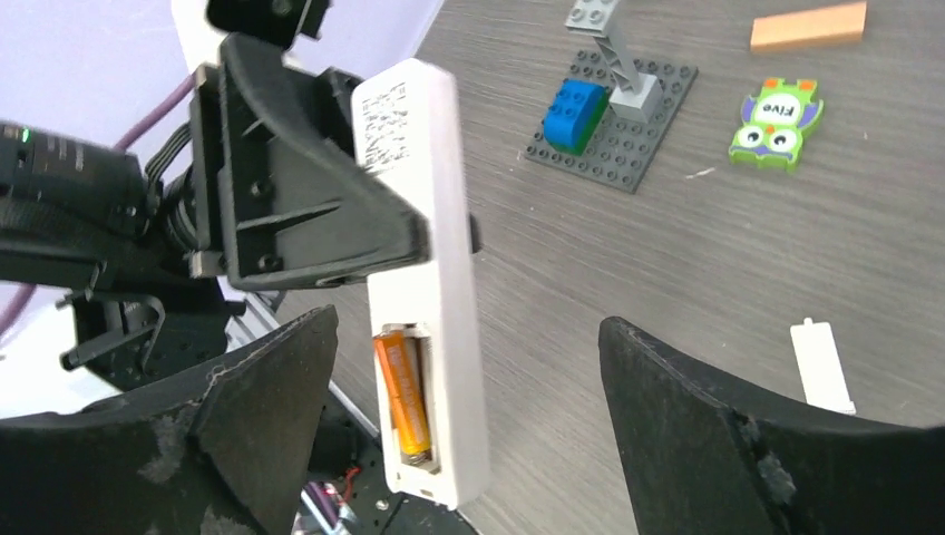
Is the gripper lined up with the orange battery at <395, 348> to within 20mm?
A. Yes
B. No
B.

